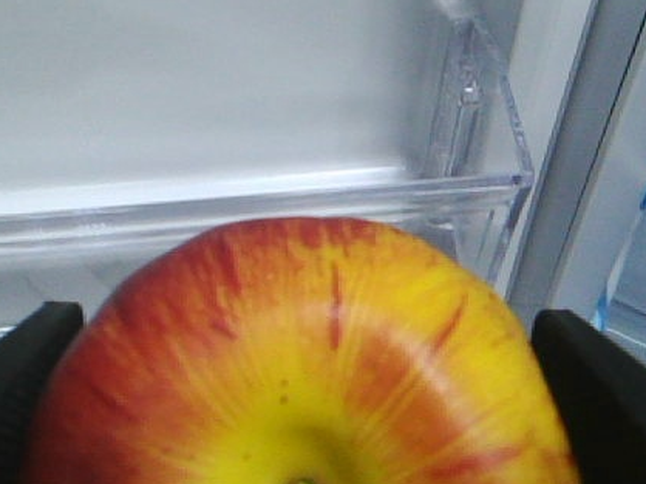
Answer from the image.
1. Who's farther from the camera here, the spot at [110, 313] or the spot at [601, 70]?
the spot at [601, 70]
2. Is the spot at [275, 129] more in the foreground than the apple at pixel [302, 404]?
no
3. How far is the spot at [481, 293] from where the picture was taken?
98 mm
4. Figure out whether the spot at [141, 33] or the spot at [547, 446] is nearer the camera.
the spot at [547, 446]
5. depth from camera for the spot at [365, 249]
96 mm
